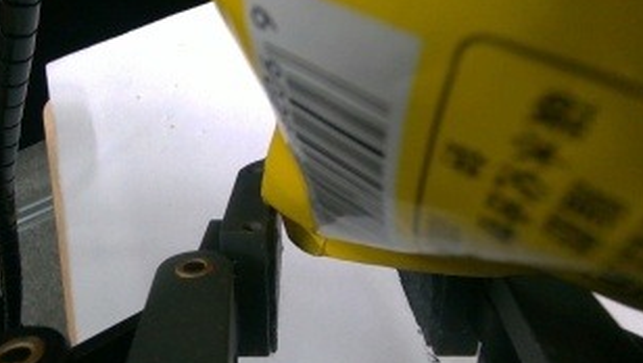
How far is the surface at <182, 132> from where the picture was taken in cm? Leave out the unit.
26.6
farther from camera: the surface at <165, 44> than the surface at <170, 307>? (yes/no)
Yes
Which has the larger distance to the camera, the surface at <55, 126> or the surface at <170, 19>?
surface at <170, 19>
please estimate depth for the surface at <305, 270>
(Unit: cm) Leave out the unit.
19.7
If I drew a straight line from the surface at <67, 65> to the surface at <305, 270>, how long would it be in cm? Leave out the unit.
25.9
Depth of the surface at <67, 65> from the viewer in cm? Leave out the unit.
33.0
